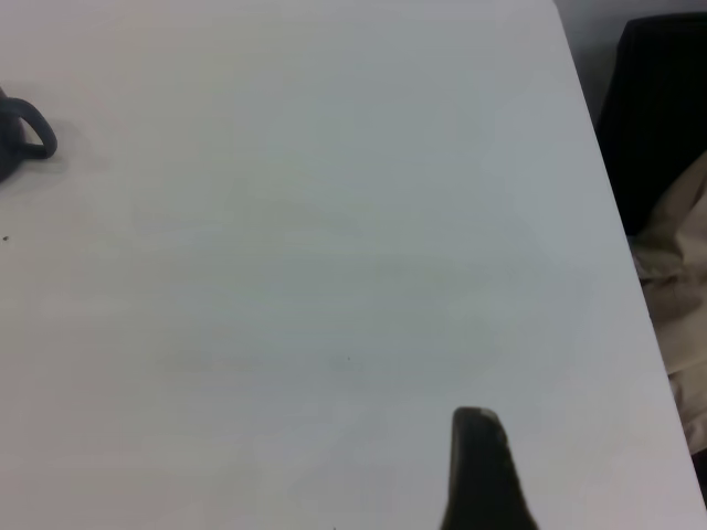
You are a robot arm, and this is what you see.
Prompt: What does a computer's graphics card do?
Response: It produces the images that are shown on the screen.

Prompt: Determine whether the surface at x=658, y=401 or the surface at x=529, y=18 is closer to the camera.
Response: surface at x=658, y=401

Prompt: please estimate depth for the surface at x=348, y=41
(Unit: mm)
Response: 657

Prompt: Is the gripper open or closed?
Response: Can't tell; only one finger is clearly visible.

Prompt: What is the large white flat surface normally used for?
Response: It looks like a tabletop, which is used for putting things on and working at.

Prompt: Depth estimate for the grey cup at x=21, y=130, please. (Unit: mm)
Response: 535

Prompt: Need the farther of the surface at x=136, y=389 and the surface at x=159, y=20 from the camera.
Response: surface at x=159, y=20

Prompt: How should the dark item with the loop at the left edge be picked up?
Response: Grip it gently by its loop and lift it slowly, keeping it upright in case it holds something.

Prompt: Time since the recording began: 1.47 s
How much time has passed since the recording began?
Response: 1.47 s

